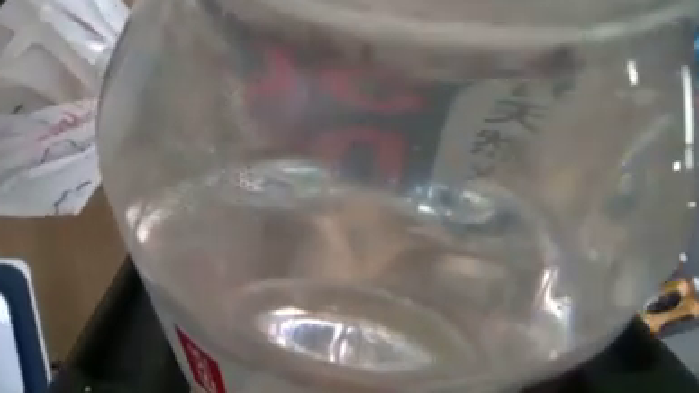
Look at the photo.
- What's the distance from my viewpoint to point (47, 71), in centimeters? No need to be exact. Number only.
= 43
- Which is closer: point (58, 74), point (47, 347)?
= point (47, 347)
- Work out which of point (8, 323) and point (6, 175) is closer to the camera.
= point (8, 323)
